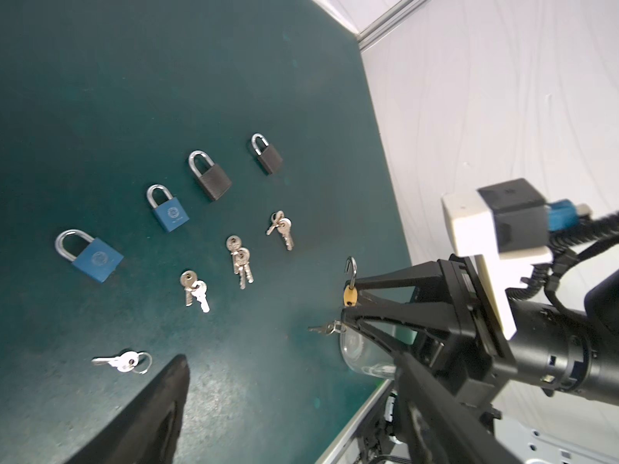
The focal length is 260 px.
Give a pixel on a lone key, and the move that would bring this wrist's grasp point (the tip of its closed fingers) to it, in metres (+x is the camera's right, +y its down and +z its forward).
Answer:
(123, 361), offset (-0.139, 0.048, 0.102)

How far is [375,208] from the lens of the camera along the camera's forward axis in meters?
0.58

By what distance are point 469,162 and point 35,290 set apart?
0.74 m

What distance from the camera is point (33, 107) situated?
7.00 inches

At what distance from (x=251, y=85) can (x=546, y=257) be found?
36.0cm

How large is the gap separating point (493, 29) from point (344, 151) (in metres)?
0.41

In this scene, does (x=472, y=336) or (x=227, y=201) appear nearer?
(x=472, y=336)

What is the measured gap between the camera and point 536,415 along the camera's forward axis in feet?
2.02

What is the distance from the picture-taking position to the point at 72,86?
0.649 ft

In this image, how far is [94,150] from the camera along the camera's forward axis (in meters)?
0.20

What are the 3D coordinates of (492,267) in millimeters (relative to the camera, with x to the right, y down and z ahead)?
(109, 20, 165)

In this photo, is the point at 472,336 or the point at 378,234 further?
the point at 378,234

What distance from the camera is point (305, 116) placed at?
44.4cm

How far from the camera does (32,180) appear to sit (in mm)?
172

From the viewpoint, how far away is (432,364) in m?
0.20

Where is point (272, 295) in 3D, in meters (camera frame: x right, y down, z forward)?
(-0.047, 0.073, 0.324)

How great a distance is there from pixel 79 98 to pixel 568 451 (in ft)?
2.08

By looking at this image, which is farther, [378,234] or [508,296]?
[378,234]
